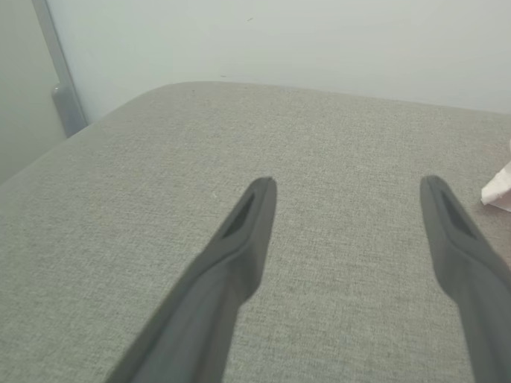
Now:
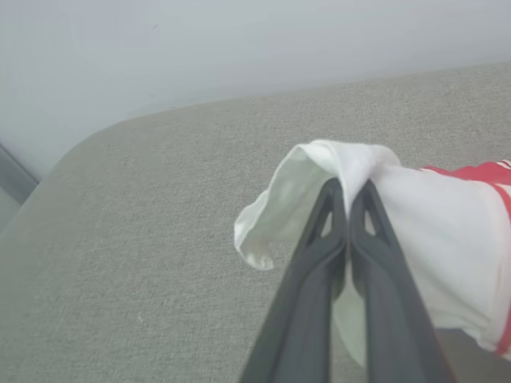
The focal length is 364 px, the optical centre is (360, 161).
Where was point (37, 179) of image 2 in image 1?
[86, 117]
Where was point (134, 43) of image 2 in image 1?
[228, 25]
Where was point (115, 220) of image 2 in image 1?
[198, 133]
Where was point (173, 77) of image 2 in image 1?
[248, 62]
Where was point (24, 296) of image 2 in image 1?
[111, 164]
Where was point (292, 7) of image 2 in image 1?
[367, 32]
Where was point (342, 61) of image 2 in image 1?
[393, 87]
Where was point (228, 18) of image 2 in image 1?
[313, 26]
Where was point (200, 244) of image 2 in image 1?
[270, 162]
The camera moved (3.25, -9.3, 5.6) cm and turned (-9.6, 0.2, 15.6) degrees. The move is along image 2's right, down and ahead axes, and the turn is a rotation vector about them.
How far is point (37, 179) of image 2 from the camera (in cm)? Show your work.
Same point in image 1: (86, 117)
Lens distortion: too large to triangulate
Estimated depth ≈ 71.6 cm
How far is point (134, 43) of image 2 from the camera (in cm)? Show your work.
Same point in image 1: (228, 25)
Lens distortion: small
Corrected for the turn = (228, 25) rotated by (9.6, -0.2, -15.6) degrees = (174, -4)
Parallax in y = -4 - 43 = -47 px
Pixels from centre = -4 - 161 = -165 px
Depth = (focal length * move down - pixels from centre * move ahead) / parallax = (364 * (-9.3) - (-165) * 5.6) / (-47) = (-3385.2 - (-924)) / (-47) = -2461.2 / (-47) = 52.4 cm
